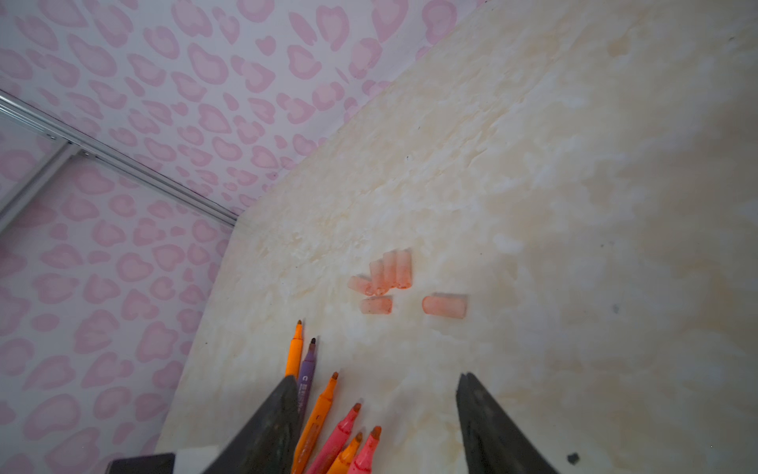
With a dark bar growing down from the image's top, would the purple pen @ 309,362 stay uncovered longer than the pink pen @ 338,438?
No

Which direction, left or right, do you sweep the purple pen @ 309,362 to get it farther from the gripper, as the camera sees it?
Left

